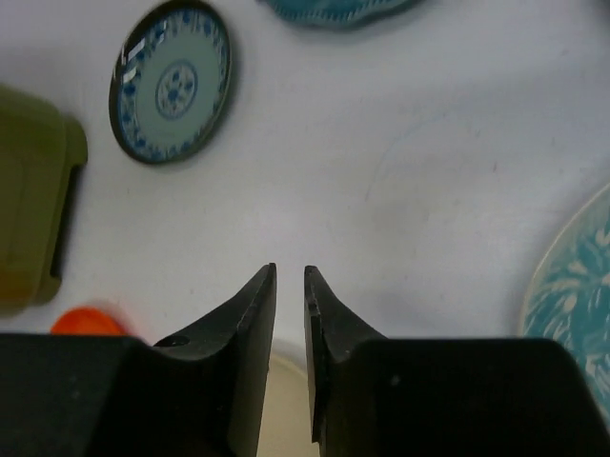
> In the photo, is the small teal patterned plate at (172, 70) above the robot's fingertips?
Yes
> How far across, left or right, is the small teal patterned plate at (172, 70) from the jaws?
116 millimeters to the left
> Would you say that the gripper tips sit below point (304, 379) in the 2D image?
No
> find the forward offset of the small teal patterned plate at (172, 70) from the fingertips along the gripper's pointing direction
About 248 millimeters
